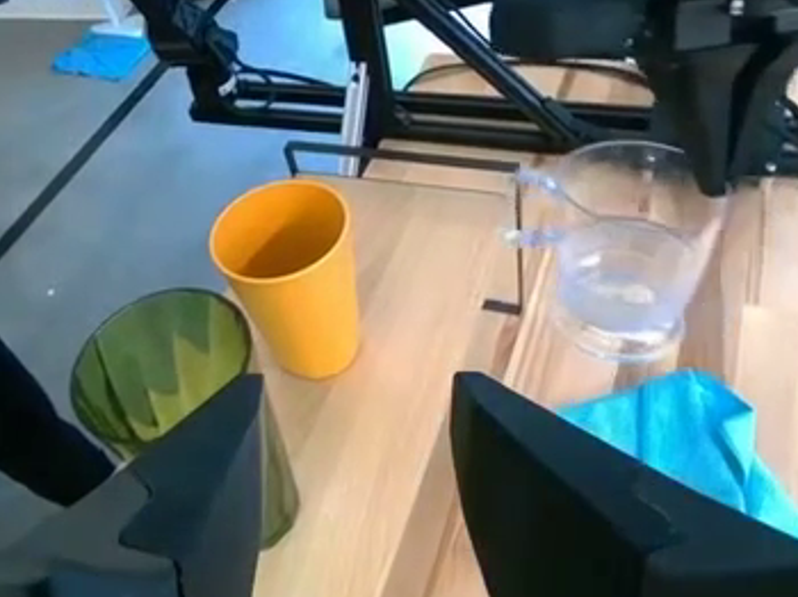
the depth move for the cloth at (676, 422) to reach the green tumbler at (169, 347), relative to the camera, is closer
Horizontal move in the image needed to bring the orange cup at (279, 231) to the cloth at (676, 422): right.
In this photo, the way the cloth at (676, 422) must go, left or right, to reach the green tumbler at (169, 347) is left.
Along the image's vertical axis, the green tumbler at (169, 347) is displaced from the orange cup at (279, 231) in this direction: down.
